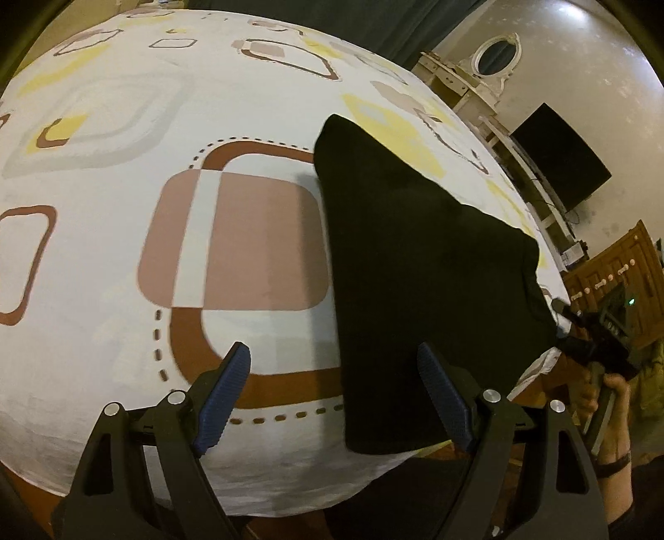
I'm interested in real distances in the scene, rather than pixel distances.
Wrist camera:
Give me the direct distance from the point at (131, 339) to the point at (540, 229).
~1.958 m

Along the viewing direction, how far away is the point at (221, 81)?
~0.262 m

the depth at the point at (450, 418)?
~0.075 m

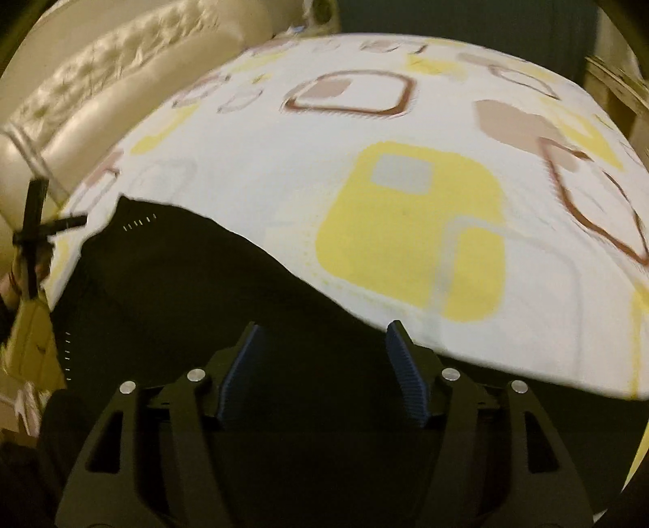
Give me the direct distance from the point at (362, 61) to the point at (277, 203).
~0.603 m

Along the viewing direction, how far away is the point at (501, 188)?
~0.235 m

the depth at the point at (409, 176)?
~0.267 m

